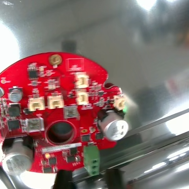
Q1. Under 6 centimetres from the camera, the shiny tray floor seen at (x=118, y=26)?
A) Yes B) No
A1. B

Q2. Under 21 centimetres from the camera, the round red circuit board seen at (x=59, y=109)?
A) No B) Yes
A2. B

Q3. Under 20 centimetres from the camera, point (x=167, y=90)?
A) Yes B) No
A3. A

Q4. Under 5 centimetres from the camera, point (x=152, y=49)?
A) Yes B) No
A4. B

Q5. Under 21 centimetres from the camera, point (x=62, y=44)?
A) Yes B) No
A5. A

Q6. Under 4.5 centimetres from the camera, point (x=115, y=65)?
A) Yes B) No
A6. B

